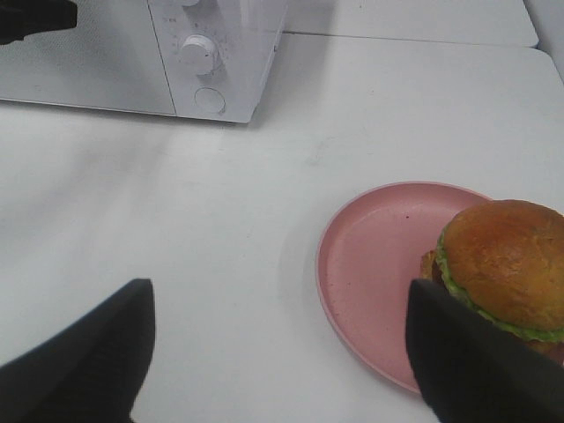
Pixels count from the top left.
Work out whether the burger at (502, 263) or the pink plate at (369, 255) is the more distant one. the pink plate
What's the camera depth reading for point (189, 269)? 0.413 m
The burger at (502, 263) is how far from the pink plate at (369, 255)? 0.126 m
